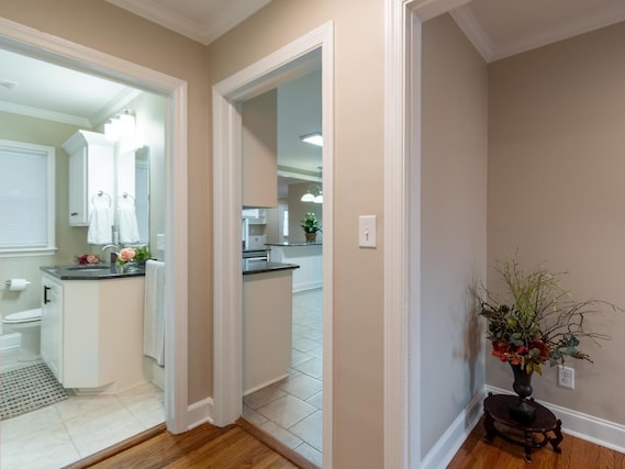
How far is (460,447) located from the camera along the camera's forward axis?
5.78ft

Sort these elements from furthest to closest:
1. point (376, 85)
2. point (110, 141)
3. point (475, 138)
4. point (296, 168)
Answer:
point (296, 168)
point (110, 141)
point (475, 138)
point (376, 85)

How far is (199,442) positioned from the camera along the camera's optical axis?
73.9 inches

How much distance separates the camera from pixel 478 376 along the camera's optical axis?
6.89 feet

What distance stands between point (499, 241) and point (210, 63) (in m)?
2.27

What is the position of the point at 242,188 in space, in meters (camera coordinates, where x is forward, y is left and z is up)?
(2.11, 0.47, 0.31)

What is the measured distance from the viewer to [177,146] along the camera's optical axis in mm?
1904

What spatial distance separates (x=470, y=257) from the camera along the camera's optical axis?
1.94 m

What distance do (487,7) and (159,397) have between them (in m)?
3.37

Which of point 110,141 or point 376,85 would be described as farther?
point 110,141

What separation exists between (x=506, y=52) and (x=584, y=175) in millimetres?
956

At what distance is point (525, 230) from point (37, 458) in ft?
10.5

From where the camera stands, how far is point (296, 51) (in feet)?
4.97

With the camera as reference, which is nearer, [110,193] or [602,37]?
[602,37]

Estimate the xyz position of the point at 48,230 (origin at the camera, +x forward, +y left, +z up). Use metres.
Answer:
(3.61, 2.93, 0.05)

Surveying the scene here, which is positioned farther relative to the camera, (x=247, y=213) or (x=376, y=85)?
(x=247, y=213)

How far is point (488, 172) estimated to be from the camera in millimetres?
2155

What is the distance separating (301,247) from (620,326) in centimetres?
505

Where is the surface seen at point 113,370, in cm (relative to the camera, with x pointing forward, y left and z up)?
(246, 152, -104)

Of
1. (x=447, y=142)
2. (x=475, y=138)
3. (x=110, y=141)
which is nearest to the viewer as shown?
(x=447, y=142)

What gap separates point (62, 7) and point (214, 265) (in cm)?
149

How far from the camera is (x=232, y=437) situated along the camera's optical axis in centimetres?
191

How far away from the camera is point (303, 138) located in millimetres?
4934
